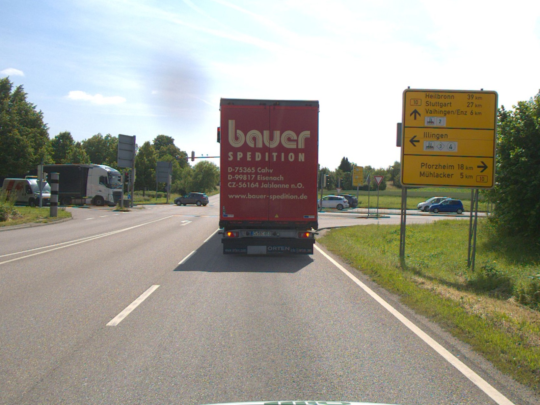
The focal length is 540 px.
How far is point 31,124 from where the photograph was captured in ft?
148

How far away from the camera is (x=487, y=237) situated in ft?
68.4

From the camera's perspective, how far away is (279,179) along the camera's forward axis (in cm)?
1400

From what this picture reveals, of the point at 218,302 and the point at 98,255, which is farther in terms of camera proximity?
the point at 98,255

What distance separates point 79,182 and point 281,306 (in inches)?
1942

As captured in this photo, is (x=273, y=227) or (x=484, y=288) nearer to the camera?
(x=484, y=288)

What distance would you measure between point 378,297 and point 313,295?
1042 mm

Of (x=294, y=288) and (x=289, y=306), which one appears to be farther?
(x=294, y=288)

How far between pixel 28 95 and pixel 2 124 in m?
4.61

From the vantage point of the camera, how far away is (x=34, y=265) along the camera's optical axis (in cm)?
1171

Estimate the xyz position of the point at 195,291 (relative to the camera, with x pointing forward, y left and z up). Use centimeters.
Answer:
(900, 122, -139)

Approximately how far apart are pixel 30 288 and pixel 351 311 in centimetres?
531

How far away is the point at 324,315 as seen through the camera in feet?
23.3

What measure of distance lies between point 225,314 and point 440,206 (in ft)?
170

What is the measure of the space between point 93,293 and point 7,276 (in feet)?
8.54

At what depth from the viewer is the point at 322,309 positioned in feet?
25.0

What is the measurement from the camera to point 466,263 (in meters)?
15.4

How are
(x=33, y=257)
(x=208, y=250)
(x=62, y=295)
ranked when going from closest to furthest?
(x=62, y=295)
(x=33, y=257)
(x=208, y=250)

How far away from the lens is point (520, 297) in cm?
1103

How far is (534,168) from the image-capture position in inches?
617

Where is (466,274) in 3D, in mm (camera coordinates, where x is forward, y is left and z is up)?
(13640, -4948, -1719)

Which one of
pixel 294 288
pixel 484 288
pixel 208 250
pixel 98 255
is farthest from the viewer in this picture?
pixel 208 250

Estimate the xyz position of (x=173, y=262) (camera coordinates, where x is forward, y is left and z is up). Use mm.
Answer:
(12966, 2275, -1345)
